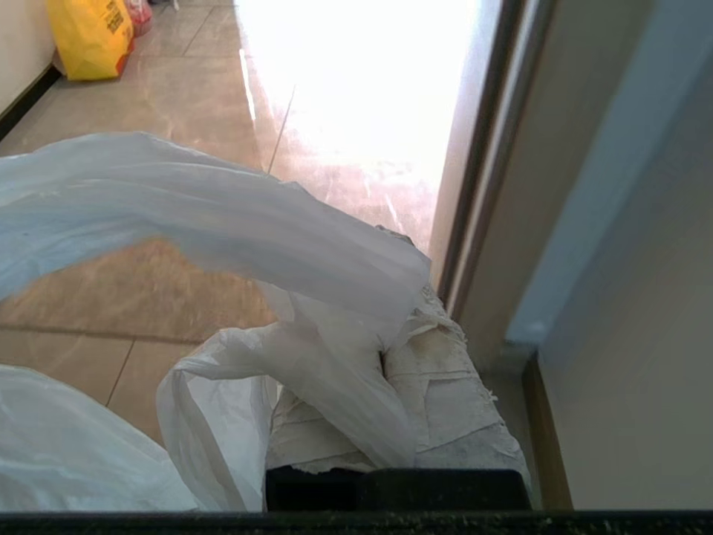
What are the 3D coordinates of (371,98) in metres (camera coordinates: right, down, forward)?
(0.041, -0.491, 1.400)

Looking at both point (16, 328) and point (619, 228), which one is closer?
point (619, 228)

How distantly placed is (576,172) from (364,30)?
141.0 cm

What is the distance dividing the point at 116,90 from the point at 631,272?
4.831 feet

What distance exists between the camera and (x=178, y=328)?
2.853 ft

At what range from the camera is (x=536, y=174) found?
52.1 cm

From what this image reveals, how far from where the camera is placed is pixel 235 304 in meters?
0.91

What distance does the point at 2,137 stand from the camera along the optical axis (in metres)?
1.26

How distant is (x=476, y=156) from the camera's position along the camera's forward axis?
1.922 ft

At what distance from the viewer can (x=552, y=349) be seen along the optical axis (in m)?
0.73

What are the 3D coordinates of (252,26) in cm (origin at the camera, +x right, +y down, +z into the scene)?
(-38.5, -88.2, 172.8)

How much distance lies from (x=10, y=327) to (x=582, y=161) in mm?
982

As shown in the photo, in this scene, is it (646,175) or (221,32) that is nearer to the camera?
(646,175)

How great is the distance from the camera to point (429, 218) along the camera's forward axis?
3.535 feet

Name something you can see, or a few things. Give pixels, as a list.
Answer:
- trash bag (71, 246)

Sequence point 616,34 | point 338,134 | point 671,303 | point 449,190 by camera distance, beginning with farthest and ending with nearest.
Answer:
point 338,134, point 449,190, point 671,303, point 616,34

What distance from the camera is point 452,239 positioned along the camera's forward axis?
0.70 meters

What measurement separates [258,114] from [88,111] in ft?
1.67
